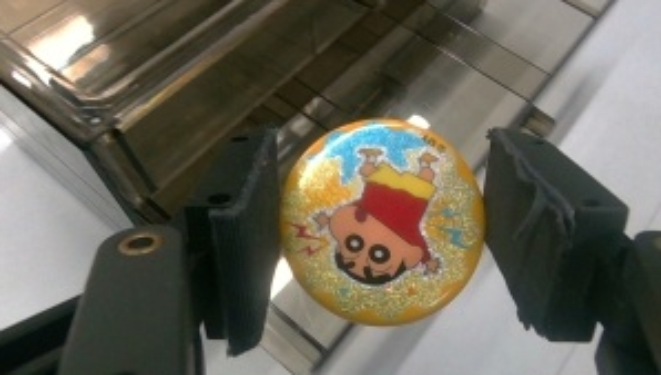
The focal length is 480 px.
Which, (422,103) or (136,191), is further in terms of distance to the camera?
(422,103)

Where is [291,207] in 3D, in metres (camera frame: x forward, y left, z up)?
(0.095, 0.008, -0.004)

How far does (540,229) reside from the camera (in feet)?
0.265

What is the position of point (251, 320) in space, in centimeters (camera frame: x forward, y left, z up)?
(8.2, 1.3, -2.3)

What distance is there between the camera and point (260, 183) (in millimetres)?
89

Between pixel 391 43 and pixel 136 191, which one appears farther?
pixel 391 43

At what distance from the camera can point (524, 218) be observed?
0.280ft

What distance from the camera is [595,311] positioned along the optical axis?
0.077 m

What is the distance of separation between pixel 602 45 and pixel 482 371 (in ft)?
0.681

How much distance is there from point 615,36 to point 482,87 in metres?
0.097

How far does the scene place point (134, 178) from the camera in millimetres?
127

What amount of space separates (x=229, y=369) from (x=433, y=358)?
0.079 metres

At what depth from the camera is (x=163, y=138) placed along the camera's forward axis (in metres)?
0.128

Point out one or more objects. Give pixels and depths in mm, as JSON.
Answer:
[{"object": "smoked-plastic drawer box", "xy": [216, 45], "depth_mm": 127}, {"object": "round glittery cartoon badge", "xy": [384, 220], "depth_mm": 92}]

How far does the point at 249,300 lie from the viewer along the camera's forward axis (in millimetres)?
81

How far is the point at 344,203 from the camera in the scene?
9.4 centimetres

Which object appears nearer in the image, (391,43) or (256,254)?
(256,254)

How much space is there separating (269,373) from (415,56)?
0.167 meters
